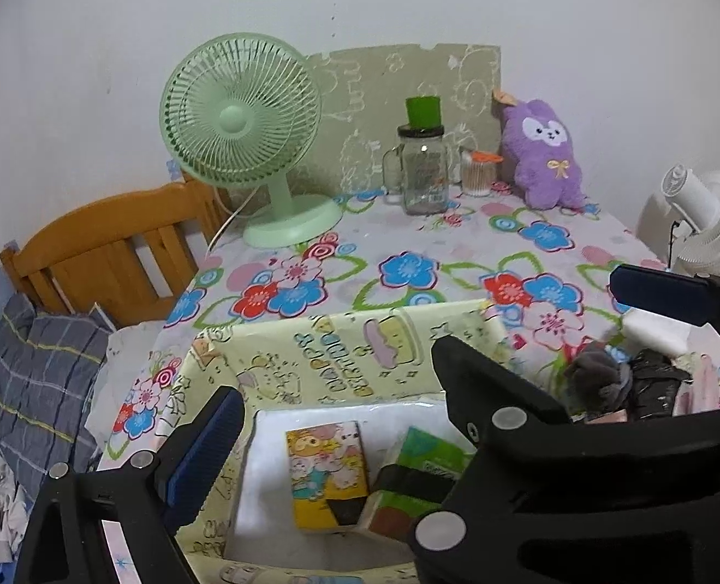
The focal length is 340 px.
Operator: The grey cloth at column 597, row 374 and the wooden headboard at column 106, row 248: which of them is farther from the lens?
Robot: The wooden headboard, it's more distant.
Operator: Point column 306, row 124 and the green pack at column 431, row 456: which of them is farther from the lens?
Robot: Point column 306, row 124, it's more distant.
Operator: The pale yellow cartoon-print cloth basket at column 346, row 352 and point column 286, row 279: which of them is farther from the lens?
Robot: Point column 286, row 279, it's more distant.
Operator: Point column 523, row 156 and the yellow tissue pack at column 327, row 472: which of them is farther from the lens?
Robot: Point column 523, row 156, it's more distant.
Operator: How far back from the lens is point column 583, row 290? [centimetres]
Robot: Roughly 33.0 cm.
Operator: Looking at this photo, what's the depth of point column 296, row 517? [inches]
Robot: 6.4 in from the camera.
